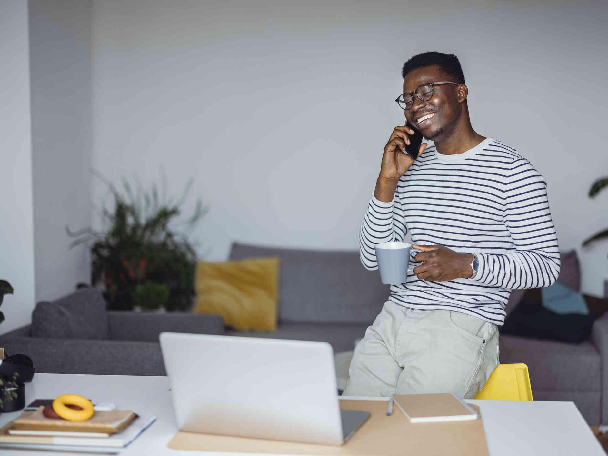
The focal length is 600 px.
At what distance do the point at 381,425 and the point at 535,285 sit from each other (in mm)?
540

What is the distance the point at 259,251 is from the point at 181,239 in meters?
0.63

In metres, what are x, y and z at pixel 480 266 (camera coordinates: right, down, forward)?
(0.40, 0.09, 1.33)

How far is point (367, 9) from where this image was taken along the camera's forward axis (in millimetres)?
3763

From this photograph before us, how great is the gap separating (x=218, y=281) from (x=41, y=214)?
1.02 meters

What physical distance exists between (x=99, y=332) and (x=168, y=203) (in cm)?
146

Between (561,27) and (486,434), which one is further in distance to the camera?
(561,27)

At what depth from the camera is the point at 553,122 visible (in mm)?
3682

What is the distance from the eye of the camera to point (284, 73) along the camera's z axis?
12.7 ft

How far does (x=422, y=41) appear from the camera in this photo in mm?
3744

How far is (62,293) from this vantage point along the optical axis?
3.57m

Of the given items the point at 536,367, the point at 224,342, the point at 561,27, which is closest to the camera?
the point at 224,342

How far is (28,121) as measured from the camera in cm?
299

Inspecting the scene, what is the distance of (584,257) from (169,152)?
2754 mm

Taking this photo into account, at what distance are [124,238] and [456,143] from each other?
254cm

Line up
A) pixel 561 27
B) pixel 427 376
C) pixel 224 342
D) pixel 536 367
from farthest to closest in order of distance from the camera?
pixel 561 27 → pixel 536 367 → pixel 427 376 → pixel 224 342

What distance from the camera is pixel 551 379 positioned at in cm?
291

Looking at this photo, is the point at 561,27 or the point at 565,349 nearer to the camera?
the point at 565,349

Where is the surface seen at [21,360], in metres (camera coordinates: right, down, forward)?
(-0.62, 0.29, 1.32)

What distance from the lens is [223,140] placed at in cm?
393

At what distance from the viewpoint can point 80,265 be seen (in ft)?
12.5

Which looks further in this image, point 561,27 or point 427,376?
point 561,27

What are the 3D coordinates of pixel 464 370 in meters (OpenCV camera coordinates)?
(0.37, 0.33, 1.38)
